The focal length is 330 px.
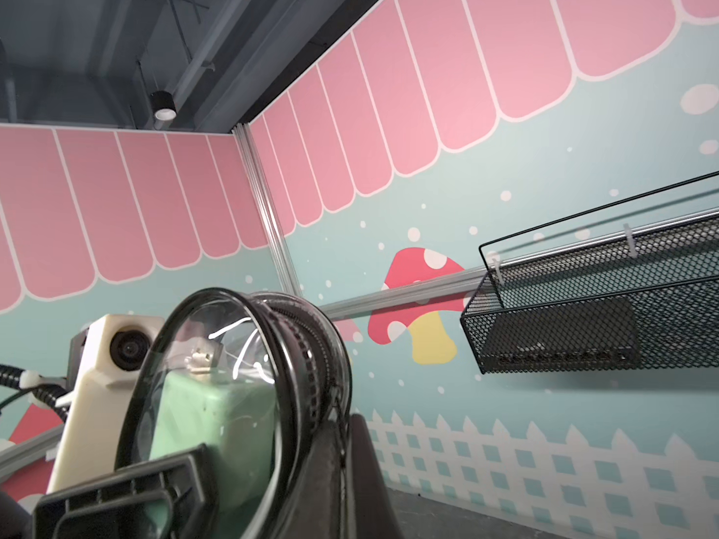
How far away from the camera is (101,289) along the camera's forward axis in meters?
0.597

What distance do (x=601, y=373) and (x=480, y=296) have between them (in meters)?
0.221

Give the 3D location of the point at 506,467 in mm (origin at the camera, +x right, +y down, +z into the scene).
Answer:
(278, 353, 661)

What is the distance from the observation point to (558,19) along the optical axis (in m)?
0.465

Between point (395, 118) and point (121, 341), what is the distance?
60.9 centimetres

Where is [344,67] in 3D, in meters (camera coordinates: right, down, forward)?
(-0.033, -0.400, 0.686)

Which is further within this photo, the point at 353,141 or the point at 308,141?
the point at 308,141

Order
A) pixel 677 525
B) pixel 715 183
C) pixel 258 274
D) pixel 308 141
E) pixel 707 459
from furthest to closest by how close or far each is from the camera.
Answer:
pixel 258 274 > pixel 308 141 > pixel 677 525 > pixel 707 459 > pixel 715 183

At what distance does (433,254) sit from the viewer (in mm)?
657

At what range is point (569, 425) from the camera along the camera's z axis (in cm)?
57.5

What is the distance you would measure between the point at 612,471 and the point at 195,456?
0.682m

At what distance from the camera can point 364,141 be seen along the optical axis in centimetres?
69.8

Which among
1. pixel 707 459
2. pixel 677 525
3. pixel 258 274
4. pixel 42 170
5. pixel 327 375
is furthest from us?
pixel 258 274

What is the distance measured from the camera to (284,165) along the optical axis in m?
0.857

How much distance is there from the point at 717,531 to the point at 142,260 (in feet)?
3.329

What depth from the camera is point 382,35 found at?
2.039 feet

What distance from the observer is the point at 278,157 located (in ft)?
2.840

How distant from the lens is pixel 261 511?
0.091 metres

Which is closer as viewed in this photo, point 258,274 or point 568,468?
point 568,468

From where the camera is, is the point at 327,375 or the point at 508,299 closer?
the point at 327,375

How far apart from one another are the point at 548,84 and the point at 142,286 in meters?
0.792

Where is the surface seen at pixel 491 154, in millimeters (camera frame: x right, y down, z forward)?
(217, -178, 557)

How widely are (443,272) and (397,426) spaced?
38.8cm
